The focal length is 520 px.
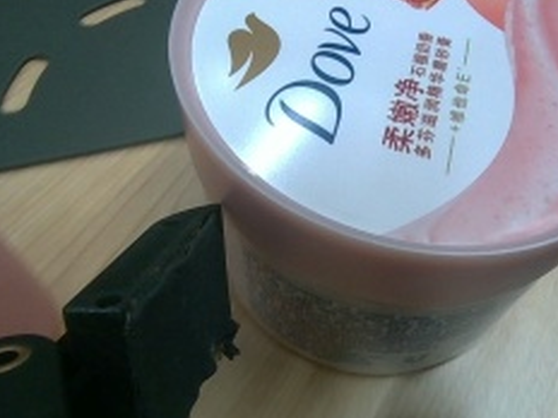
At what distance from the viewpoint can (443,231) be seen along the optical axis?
0.076 meters

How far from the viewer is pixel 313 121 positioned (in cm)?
8.8

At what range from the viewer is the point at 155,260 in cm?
7.9

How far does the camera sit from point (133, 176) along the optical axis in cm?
17.2

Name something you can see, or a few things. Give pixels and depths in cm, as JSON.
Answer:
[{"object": "tub", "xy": [414, 138], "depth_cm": 8.5}]

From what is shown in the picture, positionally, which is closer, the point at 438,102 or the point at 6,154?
the point at 438,102

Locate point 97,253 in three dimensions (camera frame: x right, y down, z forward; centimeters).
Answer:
(-5.0, 1.3, 15.8)

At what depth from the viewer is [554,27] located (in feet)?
0.315

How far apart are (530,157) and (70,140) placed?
14.3cm

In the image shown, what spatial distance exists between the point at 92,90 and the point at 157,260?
5.06 inches

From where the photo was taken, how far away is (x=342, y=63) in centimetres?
9.4

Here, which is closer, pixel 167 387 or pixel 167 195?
pixel 167 387

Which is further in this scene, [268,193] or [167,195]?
[167,195]

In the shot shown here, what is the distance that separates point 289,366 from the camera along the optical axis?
13.8cm

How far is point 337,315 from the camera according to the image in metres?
0.096

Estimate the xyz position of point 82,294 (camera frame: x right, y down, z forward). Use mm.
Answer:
(-24, 11, 71)

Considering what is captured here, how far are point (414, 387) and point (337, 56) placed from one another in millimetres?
88

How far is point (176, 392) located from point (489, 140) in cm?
6.4
